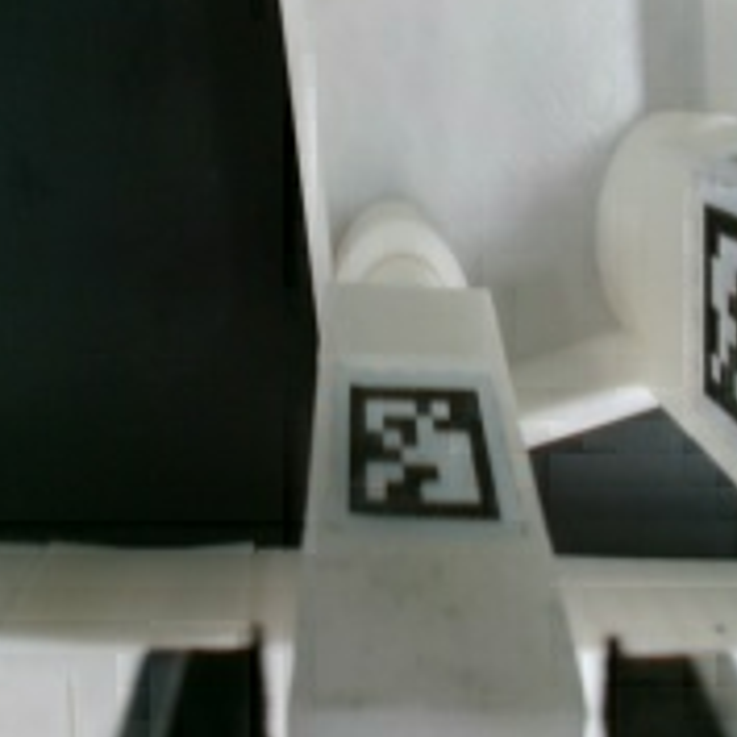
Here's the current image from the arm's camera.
What distance is the spot at (618, 414) from the camera at? Round it. Don't use digits.
fourteen centimetres
What distance is the flat slab at (460, 77) from the camera at? Round it. Don't use digits.
sixteen centimetres
What distance is the spot at (285, 226) from the camera at? Round it. Don't use digits.
sixteen centimetres
What distance is the spot at (589, 297) from the camera at? Round it. Don't use digits.
seventeen centimetres
What distance is the spot at (272, 222) from the camera at? Round it. Don't use digits.
sixteen centimetres
What distance is the spot at (22, 214) from the camera at? Round it. Don't use digits.
sixteen centimetres
Depth reading at the spot at (689, 380)? Round it. Don't use digits.
twelve centimetres
the depth at the spot at (39, 47)? Round it. Don't use digits.
fifteen centimetres
